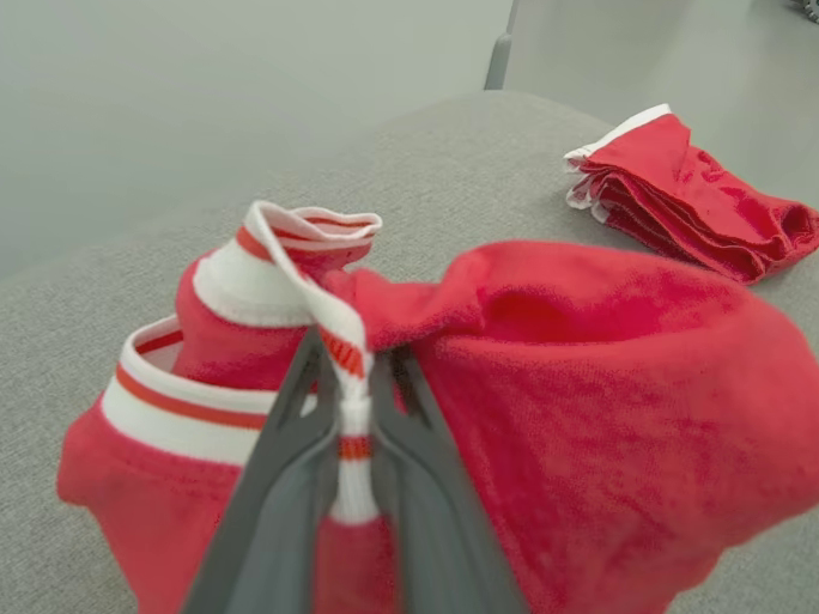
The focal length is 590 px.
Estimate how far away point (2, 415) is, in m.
0.277
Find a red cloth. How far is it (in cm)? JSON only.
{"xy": [657, 189], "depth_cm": 35.8}
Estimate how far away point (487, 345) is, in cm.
10.1
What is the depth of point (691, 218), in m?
0.351
